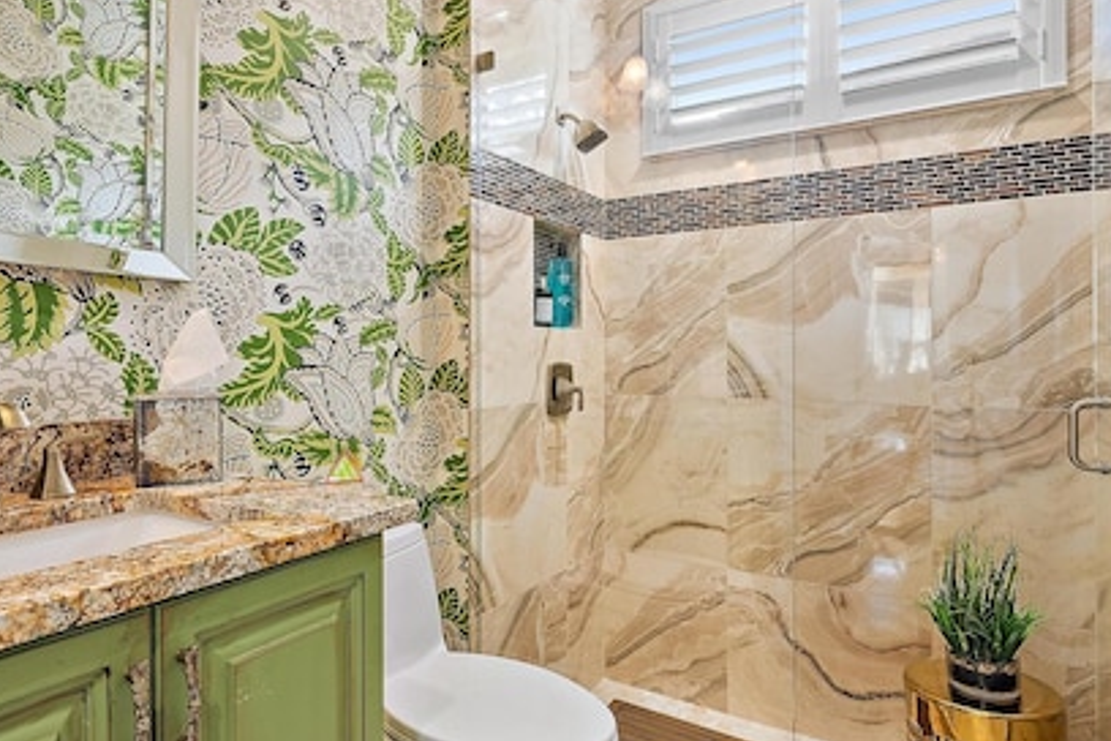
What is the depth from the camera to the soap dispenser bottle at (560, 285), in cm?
230.9
